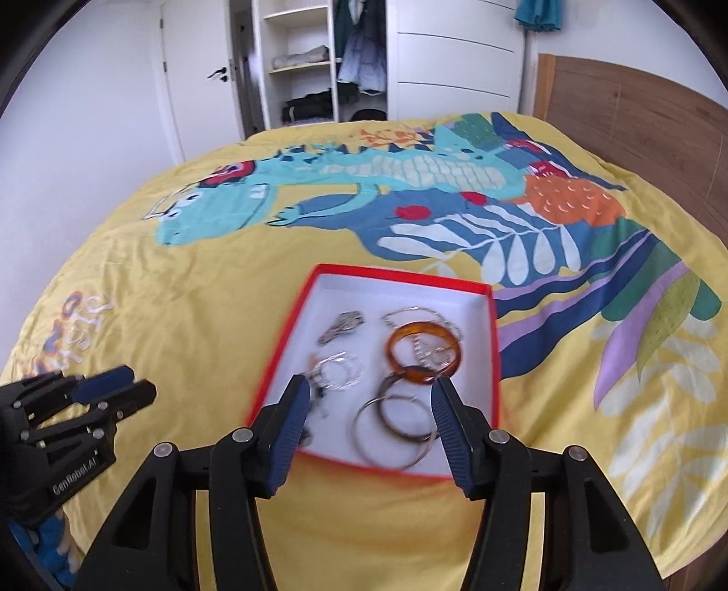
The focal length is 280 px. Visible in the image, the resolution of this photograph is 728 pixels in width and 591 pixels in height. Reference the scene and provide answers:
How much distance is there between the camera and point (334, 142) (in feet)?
2.59

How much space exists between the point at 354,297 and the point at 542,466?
28.7cm

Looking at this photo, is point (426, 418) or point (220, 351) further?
point (220, 351)

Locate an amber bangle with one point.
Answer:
[426, 350]

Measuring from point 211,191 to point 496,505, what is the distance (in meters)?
0.81

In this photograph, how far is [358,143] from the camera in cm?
77.5

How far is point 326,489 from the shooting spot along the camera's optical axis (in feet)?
0.64

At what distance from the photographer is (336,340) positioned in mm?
297

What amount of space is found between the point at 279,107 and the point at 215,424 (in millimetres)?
1715

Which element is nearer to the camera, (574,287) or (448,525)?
(448,525)

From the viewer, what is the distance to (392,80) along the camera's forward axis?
1.06 meters

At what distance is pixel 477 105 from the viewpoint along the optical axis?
1130mm

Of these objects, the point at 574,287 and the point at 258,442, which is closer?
the point at 258,442

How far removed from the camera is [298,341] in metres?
0.29

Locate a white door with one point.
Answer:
(196, 77)

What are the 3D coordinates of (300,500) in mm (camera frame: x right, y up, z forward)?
(-57, -155, 185)

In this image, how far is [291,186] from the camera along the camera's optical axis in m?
0.57

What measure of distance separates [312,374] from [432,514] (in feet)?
0.57

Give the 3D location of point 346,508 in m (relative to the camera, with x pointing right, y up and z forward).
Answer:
(-0.020, -0.157, 0.183)
